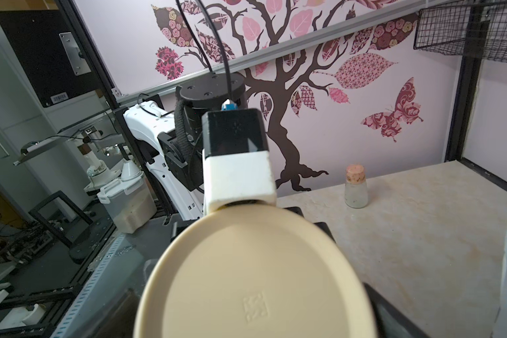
fingertips to the lid near x=254, y=305 under 1cm?
no
